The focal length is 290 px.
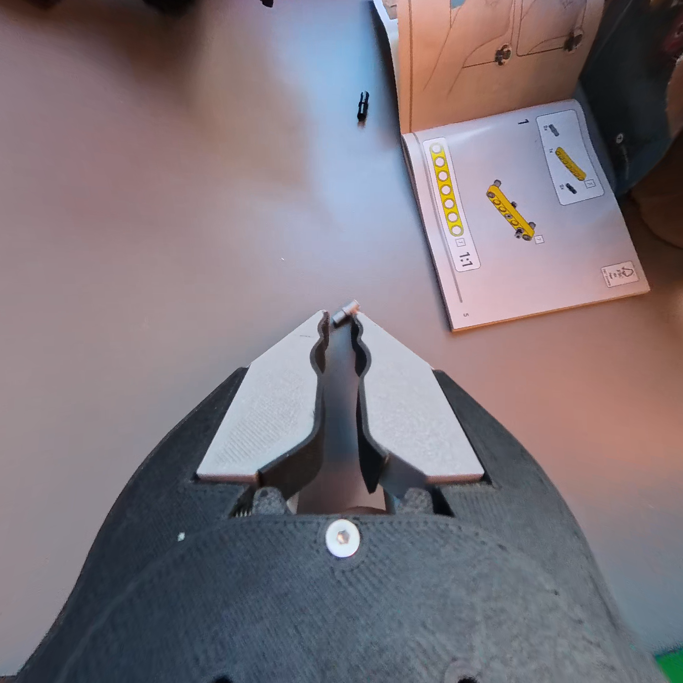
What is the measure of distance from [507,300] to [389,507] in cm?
11.8

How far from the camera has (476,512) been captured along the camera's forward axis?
5.7 centimetres

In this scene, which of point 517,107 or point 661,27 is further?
point 517,107

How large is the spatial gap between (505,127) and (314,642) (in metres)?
0.23

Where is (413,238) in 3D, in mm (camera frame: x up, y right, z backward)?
(58, 41, -161)

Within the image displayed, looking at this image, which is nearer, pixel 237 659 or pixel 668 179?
pixel 237 659

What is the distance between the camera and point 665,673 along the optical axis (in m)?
0.11

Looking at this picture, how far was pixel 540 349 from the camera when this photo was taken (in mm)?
147

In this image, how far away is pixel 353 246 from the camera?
16.2 cm

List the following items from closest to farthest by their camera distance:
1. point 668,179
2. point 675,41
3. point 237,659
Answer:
point 237,659 → point 675,41 → point 668,179

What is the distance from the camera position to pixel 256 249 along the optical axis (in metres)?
0.17

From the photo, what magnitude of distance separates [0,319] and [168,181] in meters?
0.12

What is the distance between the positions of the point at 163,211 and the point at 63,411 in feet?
0.41

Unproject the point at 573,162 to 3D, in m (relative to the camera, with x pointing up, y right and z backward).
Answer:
(0.099, 0.128, -0.158)

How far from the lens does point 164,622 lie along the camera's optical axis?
41 mm

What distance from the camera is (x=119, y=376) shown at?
0.16 metres

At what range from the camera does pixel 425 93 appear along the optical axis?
157mm
